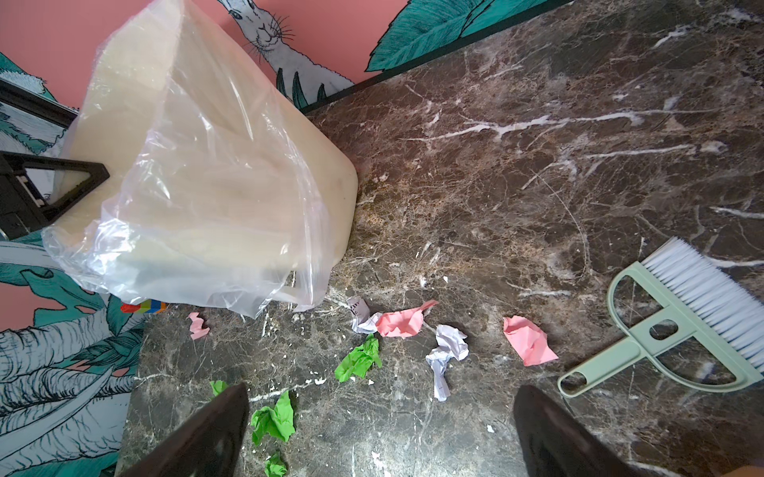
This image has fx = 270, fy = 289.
Only counting the approach direction, the looped mint handle is forward of the fingertip plane by 0.115 meters.
The Euclidean distance from the gripper fingertips to the pink scrap at (399, 323) is 0.261 meters.
With the gripper as reference, the looped mint handle sits to the right.
